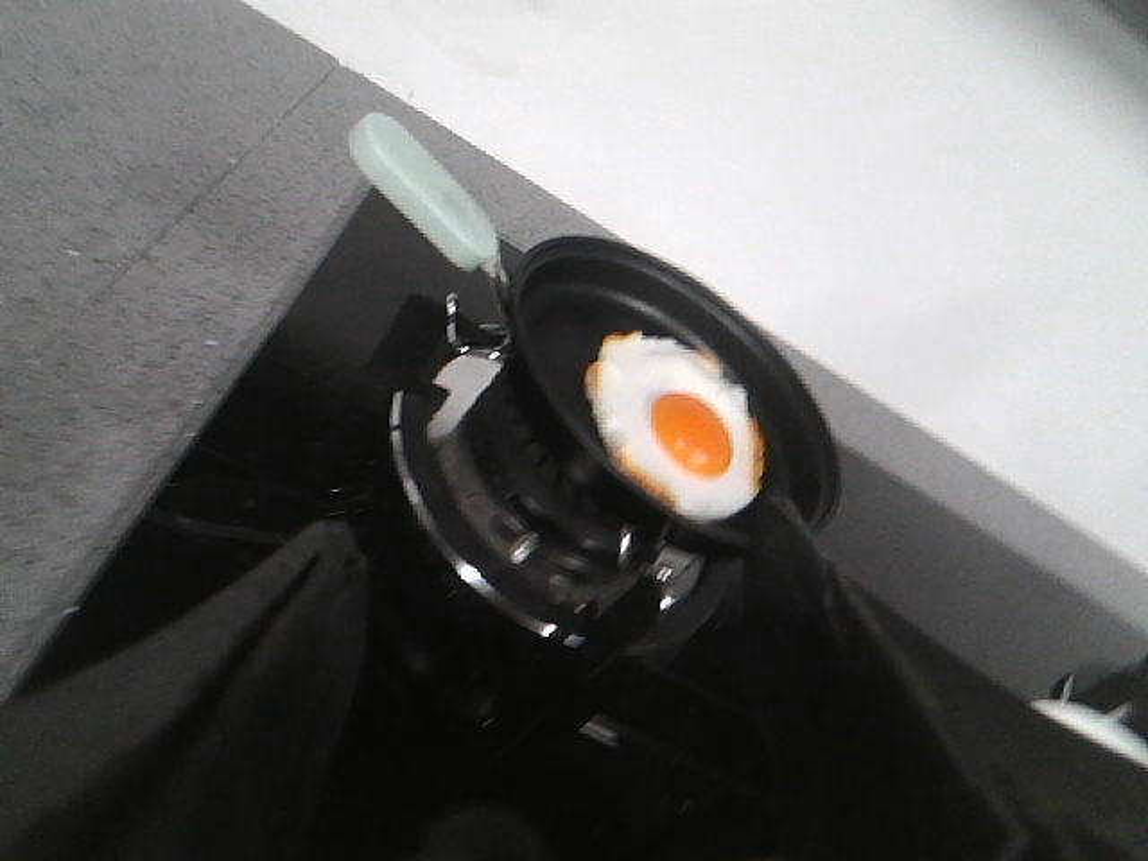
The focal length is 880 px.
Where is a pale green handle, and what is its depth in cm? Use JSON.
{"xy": [422, 189], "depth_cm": 30.8}
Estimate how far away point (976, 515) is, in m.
0.644
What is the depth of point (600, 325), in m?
0.411
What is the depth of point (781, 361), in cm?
42.4
